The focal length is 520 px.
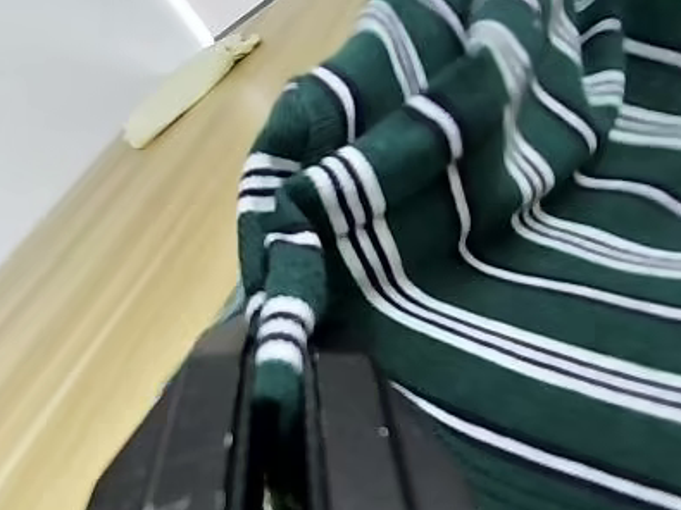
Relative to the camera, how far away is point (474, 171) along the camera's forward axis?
0.342 feet

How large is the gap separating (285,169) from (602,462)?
0.216 feet

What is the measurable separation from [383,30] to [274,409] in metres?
0.078

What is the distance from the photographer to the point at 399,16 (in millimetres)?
109

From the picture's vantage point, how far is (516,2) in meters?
0.109

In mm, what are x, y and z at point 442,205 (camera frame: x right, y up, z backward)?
(19, 9, -103)

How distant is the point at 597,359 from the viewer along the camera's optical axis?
9.2cm

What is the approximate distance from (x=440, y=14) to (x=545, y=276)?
0.186 ft

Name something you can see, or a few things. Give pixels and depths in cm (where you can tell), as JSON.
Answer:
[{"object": "pale flat tag", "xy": [187, 90]}, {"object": "T-shirt", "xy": [538, 214], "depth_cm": 11.7}]

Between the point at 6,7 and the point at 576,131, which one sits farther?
the point at 6,7

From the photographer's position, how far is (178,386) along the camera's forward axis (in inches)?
2.47

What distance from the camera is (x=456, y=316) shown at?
104 millimetres

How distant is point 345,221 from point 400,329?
25 mm

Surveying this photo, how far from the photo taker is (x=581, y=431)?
0.277ft

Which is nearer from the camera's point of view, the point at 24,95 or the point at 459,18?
the point at 459,18

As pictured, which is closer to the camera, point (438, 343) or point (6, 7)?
point (438, 343)

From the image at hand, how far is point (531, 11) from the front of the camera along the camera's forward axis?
0.109 m

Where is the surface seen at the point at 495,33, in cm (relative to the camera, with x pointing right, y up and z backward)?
(2.9, 4.2, -10.5)
